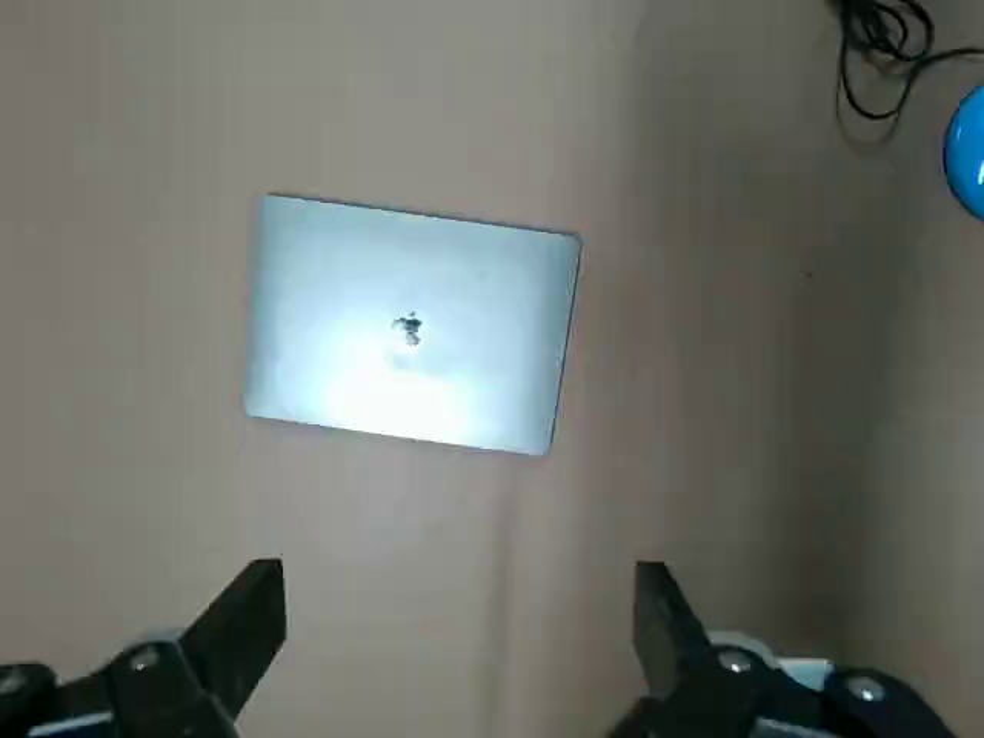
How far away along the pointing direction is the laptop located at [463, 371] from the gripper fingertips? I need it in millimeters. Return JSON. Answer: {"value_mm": 432}
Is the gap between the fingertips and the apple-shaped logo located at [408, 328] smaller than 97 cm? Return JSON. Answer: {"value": true}
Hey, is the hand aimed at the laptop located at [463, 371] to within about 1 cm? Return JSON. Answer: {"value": false}
